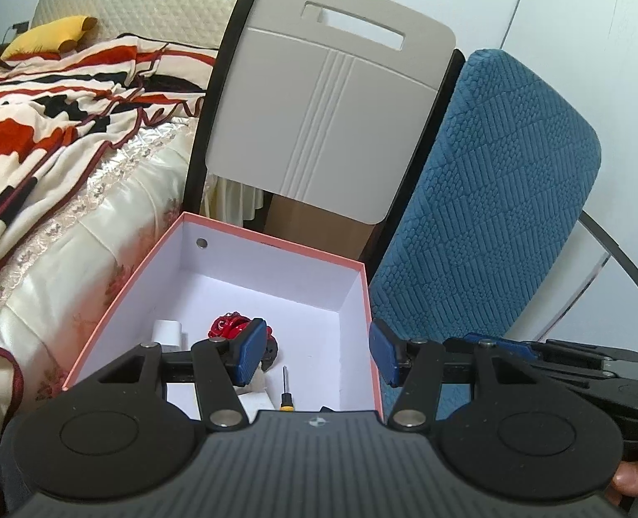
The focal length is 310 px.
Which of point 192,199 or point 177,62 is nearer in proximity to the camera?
point 192,199

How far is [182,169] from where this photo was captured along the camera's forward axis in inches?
18.30

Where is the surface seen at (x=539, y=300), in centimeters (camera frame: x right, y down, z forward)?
(51.0, 10.1, 57.4)

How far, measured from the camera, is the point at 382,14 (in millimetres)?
314

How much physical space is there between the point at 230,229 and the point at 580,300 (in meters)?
0.698

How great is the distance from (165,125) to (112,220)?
0.331m

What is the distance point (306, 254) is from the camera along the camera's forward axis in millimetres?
475

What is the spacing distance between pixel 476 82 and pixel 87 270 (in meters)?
0.519

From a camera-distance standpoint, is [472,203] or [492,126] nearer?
[492,126]

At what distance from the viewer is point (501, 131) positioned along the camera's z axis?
35.0 centimetres

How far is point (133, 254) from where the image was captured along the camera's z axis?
348mm

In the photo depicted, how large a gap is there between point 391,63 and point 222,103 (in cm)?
24.3

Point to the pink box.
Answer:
(124,283)

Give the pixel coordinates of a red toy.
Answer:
(232, 325)

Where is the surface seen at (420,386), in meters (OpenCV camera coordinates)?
(0.026, 0.033, 0.072)

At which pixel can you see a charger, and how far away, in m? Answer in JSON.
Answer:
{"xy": [167, 334], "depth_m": 0.358}

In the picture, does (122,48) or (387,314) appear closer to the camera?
(387,314)

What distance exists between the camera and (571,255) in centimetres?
50.7

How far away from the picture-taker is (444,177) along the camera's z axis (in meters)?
0.378

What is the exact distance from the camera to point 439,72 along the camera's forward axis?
35.1cm
